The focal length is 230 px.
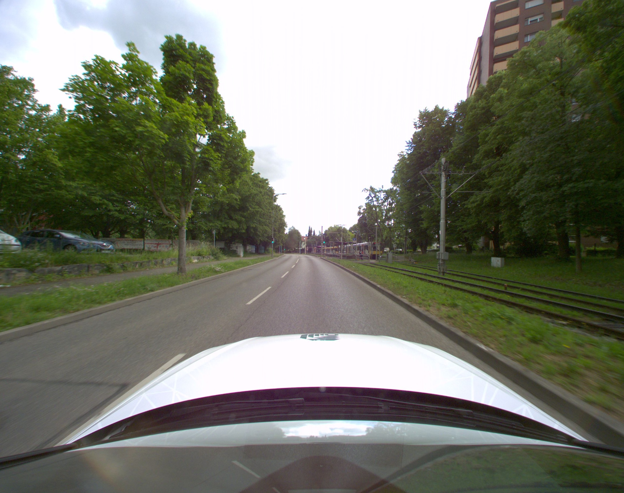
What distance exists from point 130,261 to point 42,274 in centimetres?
437

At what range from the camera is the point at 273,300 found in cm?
682

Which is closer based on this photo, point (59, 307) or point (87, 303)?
point (59, 307)

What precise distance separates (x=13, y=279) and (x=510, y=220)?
28.1 metres

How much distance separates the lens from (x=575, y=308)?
7050 millimetres

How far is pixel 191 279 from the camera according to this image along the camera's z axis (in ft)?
33.6

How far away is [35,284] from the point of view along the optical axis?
7.85 m

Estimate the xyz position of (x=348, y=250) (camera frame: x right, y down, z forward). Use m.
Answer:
(7.57, 1.20, 55.61)

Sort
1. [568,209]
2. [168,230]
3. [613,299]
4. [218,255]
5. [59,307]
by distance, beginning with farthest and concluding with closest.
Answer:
[168,230]
[218,255]
[568,209]
[613,299]
[59,307]

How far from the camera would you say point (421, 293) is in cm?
657

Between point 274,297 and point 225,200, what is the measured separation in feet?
73.5

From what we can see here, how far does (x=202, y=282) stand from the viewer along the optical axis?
1033 cm

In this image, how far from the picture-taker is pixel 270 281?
10733 mm

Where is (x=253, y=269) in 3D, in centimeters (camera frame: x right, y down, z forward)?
(-439, 170, 1621)

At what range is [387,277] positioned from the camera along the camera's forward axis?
32.7ft

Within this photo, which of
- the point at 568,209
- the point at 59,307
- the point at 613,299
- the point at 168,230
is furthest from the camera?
the point at 168,230

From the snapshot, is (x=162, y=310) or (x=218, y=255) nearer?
(x=162, y=310)

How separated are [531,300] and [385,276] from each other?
499 cm

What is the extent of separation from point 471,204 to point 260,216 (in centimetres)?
2657

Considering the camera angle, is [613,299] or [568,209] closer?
[613,299]

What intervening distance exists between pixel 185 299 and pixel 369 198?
60130 millimetres

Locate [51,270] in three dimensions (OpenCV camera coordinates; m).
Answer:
(-9.86, 0.93, 8.69)

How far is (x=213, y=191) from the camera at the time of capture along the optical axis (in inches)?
529
